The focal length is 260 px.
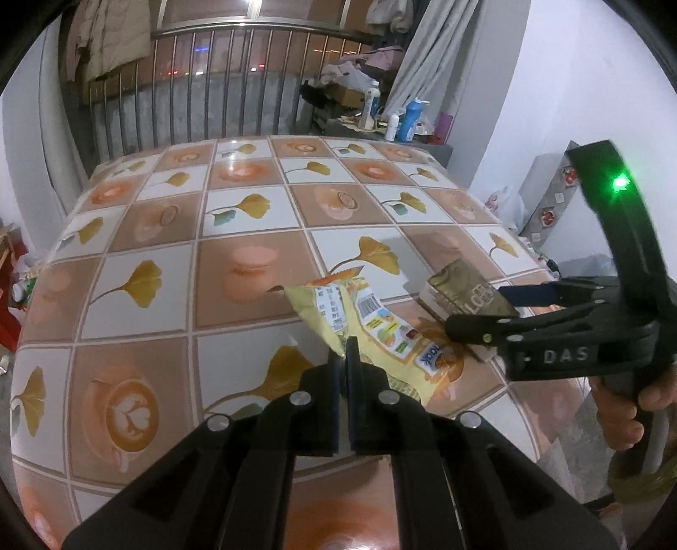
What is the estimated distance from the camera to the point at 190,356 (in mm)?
136

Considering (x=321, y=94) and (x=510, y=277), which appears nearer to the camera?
(x=510, y=277)

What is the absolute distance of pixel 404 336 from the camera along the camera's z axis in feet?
0.535

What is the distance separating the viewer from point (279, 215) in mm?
251

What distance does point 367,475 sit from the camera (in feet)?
0.360

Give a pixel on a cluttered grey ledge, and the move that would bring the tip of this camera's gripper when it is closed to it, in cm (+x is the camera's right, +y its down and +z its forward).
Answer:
(440, 148), offset (47.3, -67.8, 89.1)

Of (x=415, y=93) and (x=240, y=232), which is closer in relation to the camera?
(x=240, y=232)

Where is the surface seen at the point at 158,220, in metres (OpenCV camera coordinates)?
(-0.185, -0.070, 0.217)

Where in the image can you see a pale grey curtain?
(427,55)

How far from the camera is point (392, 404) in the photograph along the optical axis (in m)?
0.078

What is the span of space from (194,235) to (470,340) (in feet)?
0.778

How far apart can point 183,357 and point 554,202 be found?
5.414ft

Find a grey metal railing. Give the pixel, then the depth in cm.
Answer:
[203, 93], 140.8 cm

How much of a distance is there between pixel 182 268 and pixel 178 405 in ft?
0.362

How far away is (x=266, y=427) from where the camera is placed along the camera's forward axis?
0.067 meters

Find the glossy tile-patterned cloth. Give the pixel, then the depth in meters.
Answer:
[178,262], 0.184 meters

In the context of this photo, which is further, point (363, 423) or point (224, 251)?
point (224, 251)

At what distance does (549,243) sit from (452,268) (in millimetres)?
1599

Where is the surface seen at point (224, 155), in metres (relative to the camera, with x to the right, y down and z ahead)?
(-0.179, -0.207, 0.346)

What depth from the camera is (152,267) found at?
0.573ft

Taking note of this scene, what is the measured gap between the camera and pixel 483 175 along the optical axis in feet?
3.751
